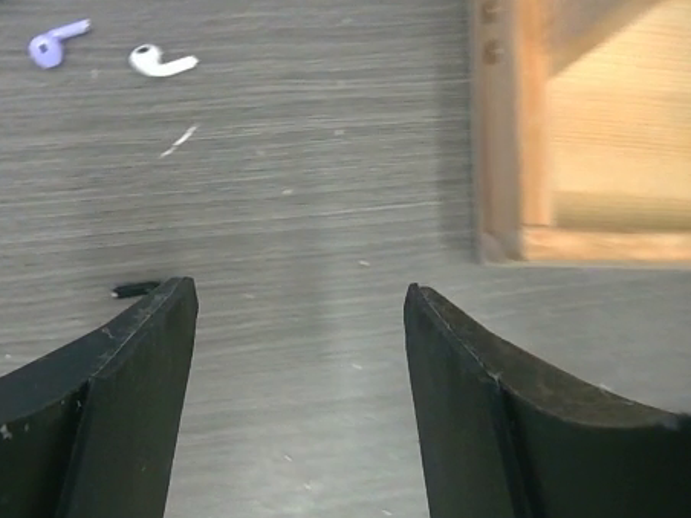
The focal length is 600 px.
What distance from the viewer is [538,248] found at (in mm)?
275

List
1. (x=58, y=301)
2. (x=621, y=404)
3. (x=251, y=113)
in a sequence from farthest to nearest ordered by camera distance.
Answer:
(x=251, y=113), (x=58, y=301), (x=621, y=404)

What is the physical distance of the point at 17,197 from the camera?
0.282m

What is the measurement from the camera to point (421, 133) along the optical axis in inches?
12.75

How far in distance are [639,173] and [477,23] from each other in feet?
0.403

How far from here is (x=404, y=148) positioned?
321 millimetres

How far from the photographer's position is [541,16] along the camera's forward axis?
28.2 centimetres

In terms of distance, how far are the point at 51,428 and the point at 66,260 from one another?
0.801 feet

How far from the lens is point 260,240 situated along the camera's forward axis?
0.996 feet

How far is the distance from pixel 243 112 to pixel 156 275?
95mm

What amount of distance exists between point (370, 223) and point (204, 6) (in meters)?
0.145

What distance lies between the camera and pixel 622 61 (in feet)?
1.129

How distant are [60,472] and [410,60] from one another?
0.979 ft

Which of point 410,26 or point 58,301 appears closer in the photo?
point 58,301

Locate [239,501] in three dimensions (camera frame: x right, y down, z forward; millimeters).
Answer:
(-52, 117, 293)

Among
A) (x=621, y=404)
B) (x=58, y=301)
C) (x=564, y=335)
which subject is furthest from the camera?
(x=564, y=335)

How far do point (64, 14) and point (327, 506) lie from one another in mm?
282

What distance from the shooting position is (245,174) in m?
0.304

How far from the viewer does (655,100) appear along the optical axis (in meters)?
0.346

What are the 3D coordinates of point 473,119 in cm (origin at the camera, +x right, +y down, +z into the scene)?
(6.9, -7.6, 32.8)

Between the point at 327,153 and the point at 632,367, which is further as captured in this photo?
the point at 632,367

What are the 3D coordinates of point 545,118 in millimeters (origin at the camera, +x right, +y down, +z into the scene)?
(92, -65, 280)

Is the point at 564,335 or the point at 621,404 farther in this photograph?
the point at 564,335
